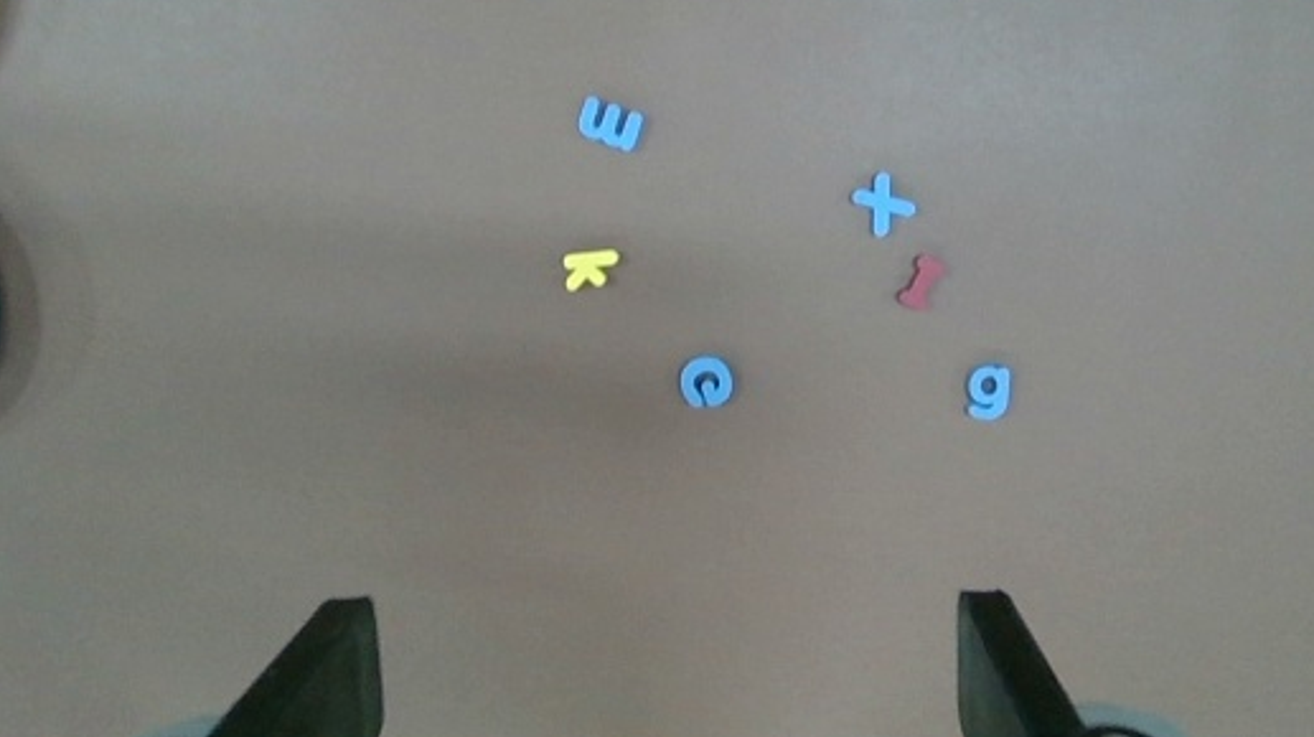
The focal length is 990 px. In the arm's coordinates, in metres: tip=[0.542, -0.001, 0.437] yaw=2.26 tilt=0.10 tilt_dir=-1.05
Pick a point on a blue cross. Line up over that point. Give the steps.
Blue cross: at (873, 196)
Where the gripper would land: (781, 276)
Offset right in the picture: about 0.055 m
Offset up in the picture: about 0.048 m
Picture right, in the arm's axes = (cos(yaw), sin(yaw)) = (cos(2.26), sin(2.26)) = (-0.636, 0.772)
Picture up, in the arm's axes = (-sin(yaw), cos(yaw)) = (-0.772, -0.636)
Move = offset right * picture right + offset up * picture up = 0.055 * (-0.636, 0.772) + 0.048 * (-0.772, -0.636) = (-0.072, 0.012) m
New position = tip + move = (0.542, -0.001) + (-0.072, 0.012) = (0.470, 0.011) m
Length of the move = sqrt((-0.072)^2 + 0.012^2) = 0.073 m
Lined up before the move (within 0.02 m)? 0.073 >= 0.02, so no
